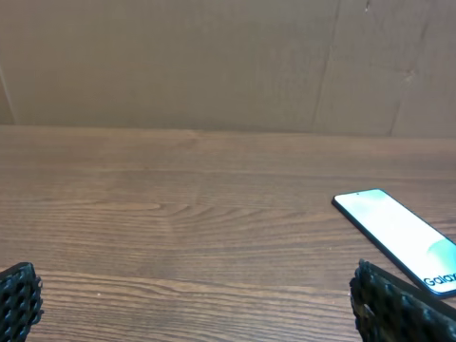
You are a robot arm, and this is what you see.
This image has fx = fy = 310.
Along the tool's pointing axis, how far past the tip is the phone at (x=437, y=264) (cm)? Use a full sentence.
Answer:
The forward offset of the phone at (x=437, y=264) from the gripper's fingertips along the approach axis is 16.0 centimeters.
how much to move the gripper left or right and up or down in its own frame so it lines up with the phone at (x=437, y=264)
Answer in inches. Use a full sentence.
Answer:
The sideways and vertical offset from the gripper's axis to the phone at (x=437, y=264) is 9.7 inches to the right and 5.6 inches down.
